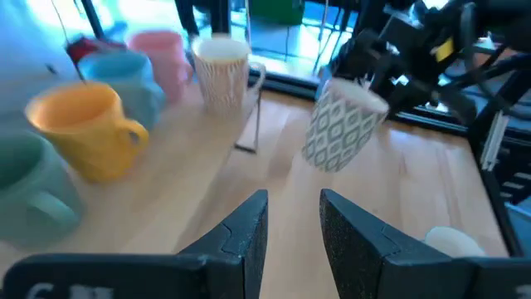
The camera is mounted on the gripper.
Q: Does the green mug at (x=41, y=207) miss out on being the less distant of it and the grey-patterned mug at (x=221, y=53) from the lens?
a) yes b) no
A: b
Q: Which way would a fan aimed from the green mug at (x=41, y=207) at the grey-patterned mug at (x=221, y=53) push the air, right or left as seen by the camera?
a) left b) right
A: b
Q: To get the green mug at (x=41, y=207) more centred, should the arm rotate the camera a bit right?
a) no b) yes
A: a
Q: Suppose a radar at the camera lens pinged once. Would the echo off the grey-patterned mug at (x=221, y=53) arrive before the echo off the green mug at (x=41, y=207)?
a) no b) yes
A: a
